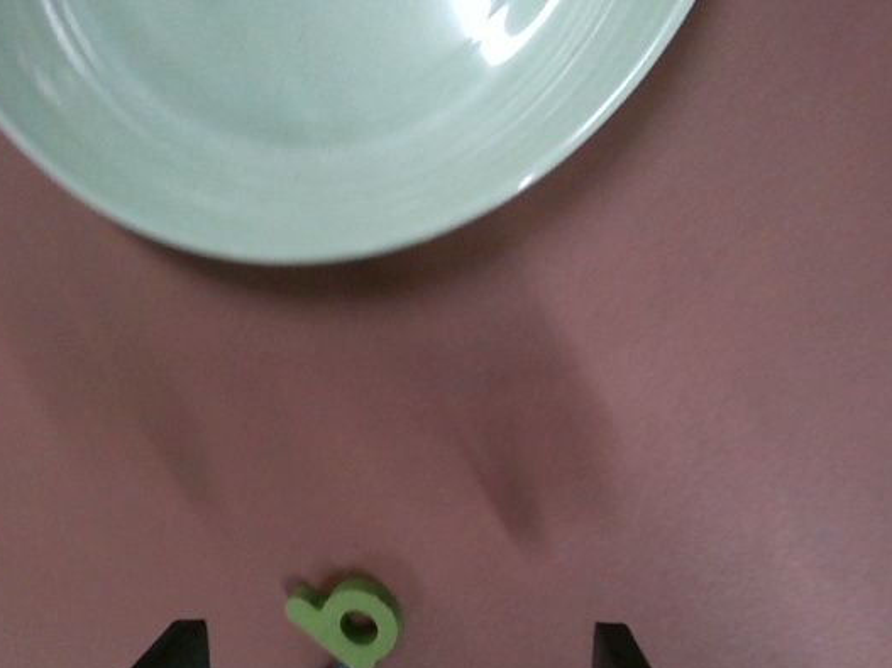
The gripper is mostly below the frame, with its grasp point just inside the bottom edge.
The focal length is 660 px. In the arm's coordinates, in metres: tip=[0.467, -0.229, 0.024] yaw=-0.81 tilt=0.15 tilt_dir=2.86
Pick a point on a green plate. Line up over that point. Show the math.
Green plate: pixel (258, 131)
Spot straight below the gripper: (421, 603)
Gap right in the image ~ -0.040 m
Gap up in the image ~ 0.135 m
Image right, in the arm's axes = (cos(yaw), sin(yaw)) = (cos(-0.81), sin(-0.81)) = (0.689, -0.724)
Image up, in the arm's axes = (-sin(yaw), cos(yaw)) = (0.724, 0.689)
Move = gap right * image right + gap up * image up = -0.040 * (0.689, -0.724) + 0.135 * (0.724, 0.689) = (0.070, 0.122) m
Target = tip + move = (0.467, -0.229) + (0.070, 0.122) = (0.537, -0.107) m
Distance to move = sqrt(0.070**2 + 0.122**2) = 0.141 m
Already lined up (within 0.02 m)? 0.141 >= 0.02, so no
